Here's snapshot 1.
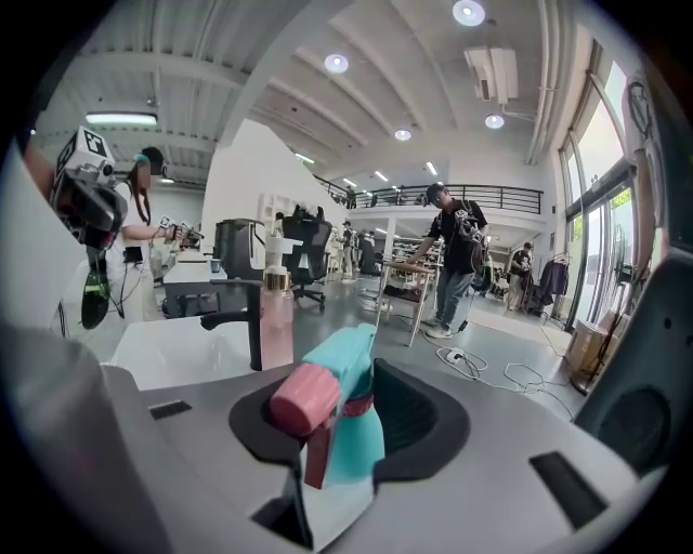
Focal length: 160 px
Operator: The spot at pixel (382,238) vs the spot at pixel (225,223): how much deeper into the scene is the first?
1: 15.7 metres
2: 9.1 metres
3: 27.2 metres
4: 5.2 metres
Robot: 4
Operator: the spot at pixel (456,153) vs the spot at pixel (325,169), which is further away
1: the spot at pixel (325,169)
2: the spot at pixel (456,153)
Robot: 1
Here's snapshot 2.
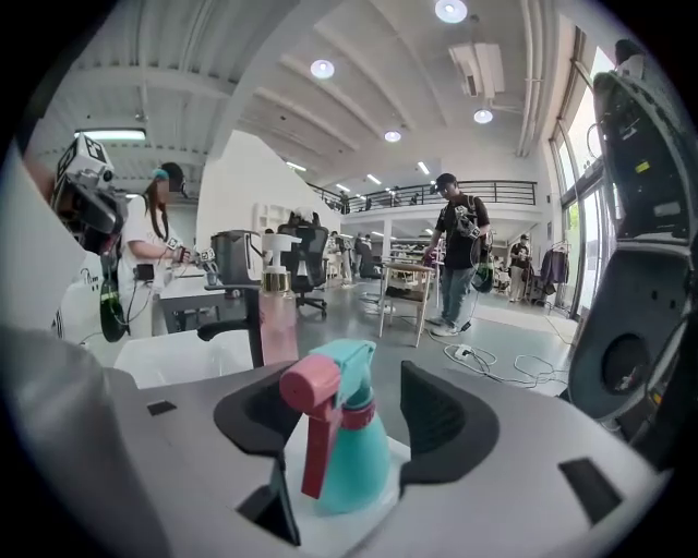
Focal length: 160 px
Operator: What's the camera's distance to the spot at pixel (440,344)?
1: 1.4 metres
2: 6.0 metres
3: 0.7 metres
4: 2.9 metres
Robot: 1
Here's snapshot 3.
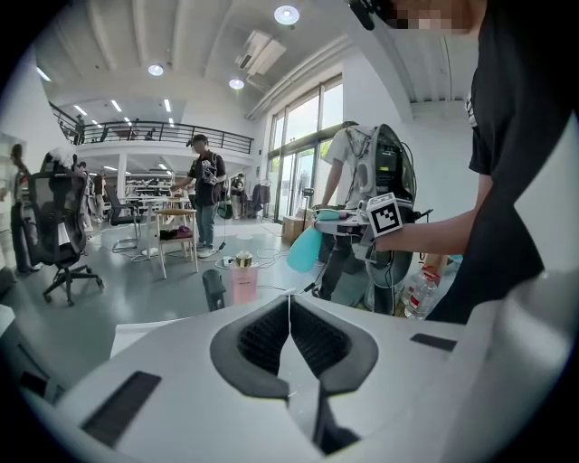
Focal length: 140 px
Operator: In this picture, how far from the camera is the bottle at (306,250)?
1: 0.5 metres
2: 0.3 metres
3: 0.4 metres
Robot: 3
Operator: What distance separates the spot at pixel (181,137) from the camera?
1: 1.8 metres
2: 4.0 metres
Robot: 2
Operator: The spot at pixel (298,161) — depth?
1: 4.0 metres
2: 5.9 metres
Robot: 1
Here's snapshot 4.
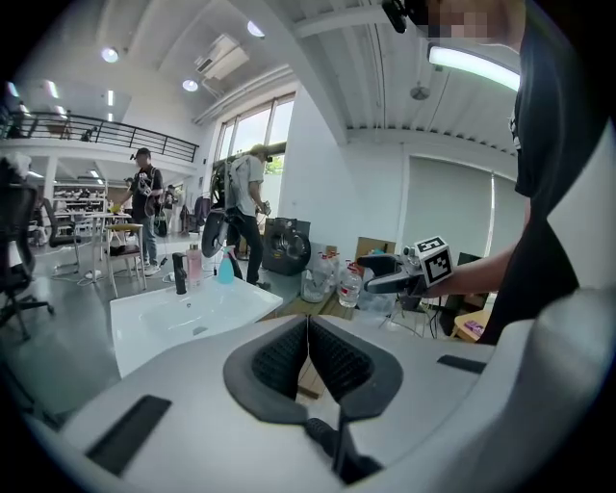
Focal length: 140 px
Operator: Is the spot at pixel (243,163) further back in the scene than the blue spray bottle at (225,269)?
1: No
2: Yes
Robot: 2
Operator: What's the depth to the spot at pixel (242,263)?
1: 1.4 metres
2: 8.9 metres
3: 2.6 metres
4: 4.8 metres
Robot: 3
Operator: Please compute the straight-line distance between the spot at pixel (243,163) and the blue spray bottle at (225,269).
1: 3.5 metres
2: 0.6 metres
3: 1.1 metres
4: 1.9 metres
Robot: 3
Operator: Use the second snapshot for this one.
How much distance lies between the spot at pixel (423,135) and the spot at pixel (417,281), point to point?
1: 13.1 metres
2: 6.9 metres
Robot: 2
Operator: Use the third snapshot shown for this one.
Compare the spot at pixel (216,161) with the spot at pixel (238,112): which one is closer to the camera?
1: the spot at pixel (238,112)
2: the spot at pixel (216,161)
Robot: 2
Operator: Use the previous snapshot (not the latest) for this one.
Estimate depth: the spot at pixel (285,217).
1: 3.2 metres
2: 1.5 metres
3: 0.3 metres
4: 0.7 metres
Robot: 1
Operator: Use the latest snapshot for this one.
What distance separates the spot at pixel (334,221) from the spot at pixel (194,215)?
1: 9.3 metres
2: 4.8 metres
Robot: 2
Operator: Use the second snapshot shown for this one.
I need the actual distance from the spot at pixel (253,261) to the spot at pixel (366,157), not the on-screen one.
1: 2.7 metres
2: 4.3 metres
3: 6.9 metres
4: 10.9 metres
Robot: 3
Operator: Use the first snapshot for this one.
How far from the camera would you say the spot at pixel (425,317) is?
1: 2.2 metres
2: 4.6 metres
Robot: 1
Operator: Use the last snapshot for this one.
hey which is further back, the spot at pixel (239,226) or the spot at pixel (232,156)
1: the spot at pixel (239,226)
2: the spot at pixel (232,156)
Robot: 2
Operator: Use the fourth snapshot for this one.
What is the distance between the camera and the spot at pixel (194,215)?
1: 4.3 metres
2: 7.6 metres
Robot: 1
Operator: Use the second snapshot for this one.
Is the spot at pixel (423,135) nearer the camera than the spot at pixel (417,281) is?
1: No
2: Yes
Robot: 1
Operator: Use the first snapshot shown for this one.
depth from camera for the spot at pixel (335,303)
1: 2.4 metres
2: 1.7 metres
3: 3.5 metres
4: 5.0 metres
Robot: 1
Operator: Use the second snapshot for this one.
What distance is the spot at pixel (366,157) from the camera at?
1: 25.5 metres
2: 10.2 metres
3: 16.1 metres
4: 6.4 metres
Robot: 4
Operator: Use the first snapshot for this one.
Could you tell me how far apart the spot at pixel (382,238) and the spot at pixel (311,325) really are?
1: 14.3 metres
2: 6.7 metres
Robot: 2
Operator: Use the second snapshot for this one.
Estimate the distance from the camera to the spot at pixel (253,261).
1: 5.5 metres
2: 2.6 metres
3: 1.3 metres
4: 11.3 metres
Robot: 2
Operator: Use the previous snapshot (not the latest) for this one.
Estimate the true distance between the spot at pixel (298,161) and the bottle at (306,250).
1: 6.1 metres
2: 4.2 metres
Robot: 2
